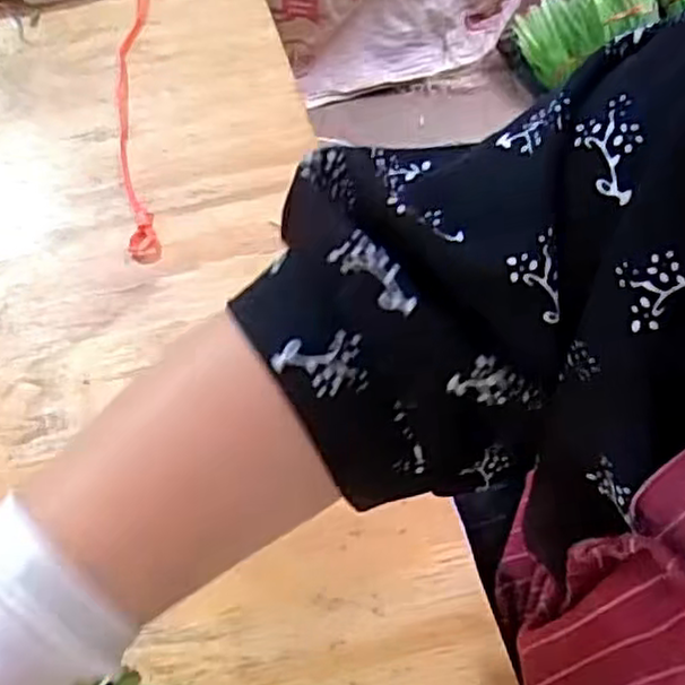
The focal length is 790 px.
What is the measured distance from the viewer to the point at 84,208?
1.729 feet

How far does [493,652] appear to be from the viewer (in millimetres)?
376

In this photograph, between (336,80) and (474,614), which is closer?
(474,614)

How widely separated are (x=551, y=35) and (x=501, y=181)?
124.4 cm

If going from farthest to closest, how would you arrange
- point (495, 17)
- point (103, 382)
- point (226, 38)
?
point (495, 17)
point (226, 38)
point (103, 382)

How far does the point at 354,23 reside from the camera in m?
1.331

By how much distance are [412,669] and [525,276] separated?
0.233 m

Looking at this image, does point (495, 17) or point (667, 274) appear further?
point (495, 17)

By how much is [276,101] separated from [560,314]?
414 mm

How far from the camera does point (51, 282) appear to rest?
0.495 m

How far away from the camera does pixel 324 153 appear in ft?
0.822

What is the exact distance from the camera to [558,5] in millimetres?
1325

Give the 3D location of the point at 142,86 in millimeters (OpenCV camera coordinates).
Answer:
(-151, -194, 590)

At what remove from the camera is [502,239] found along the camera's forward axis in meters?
0.223

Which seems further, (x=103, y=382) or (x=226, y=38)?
(x=226, y=38)

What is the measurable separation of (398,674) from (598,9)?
1.216 metres

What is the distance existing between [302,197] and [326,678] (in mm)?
238

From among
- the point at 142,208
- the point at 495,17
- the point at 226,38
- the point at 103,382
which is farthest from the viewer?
the point at 495,17

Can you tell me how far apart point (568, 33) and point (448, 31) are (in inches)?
8.59

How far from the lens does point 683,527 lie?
0.215 m

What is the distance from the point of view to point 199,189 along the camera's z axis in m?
0.536

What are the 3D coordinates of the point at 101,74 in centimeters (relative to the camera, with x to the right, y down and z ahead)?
(-18.5, -20.7, 60.0)

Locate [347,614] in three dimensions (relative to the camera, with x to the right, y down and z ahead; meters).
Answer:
(0.003, 0.132, 0.387)
